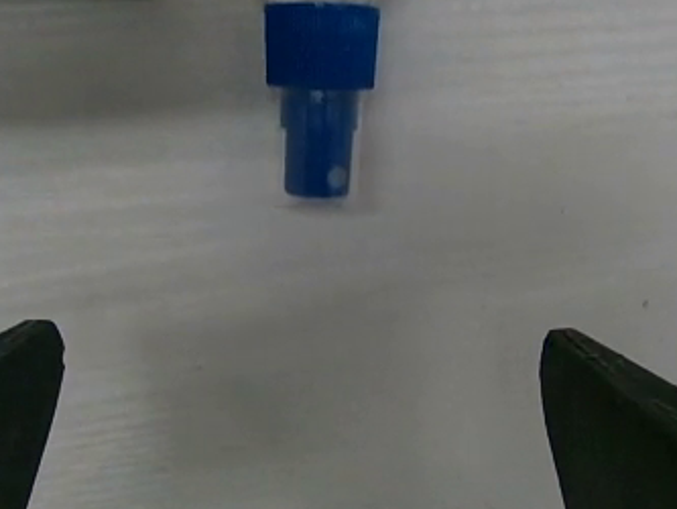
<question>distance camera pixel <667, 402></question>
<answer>10.4 centimeters</answer>
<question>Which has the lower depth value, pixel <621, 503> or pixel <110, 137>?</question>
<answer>pixel <621, 503></answer>
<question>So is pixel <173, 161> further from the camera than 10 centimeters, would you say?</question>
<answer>yep</answer>
